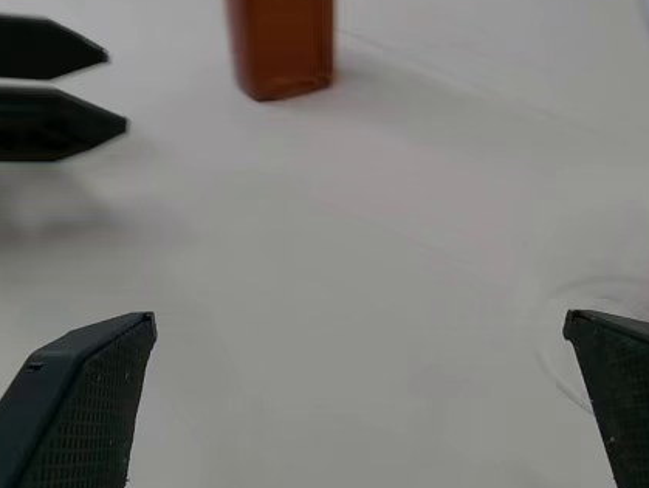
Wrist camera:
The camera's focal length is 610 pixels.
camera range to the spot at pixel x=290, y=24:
34 centimeters
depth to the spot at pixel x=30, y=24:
26 centimeters
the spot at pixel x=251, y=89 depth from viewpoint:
35 centimeters
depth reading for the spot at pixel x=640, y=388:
8 centimeters
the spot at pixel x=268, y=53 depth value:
34 centimeters
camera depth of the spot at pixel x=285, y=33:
34 centimeters
